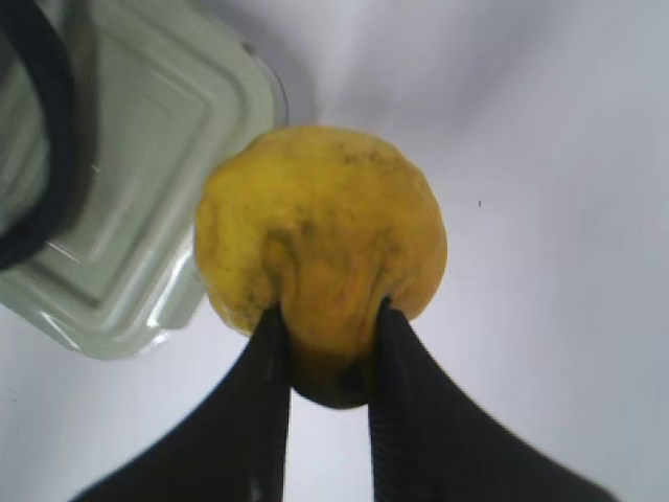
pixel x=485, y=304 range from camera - 24.8 centimetres
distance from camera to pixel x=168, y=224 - 19.3 centimetres
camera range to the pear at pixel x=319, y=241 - 11.1 centimetres
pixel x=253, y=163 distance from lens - 12.4 centimetres
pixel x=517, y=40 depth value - 22.7 centimetres
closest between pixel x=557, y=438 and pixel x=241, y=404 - Pixel x=241, y=404
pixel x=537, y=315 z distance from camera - 24.6 centimetres
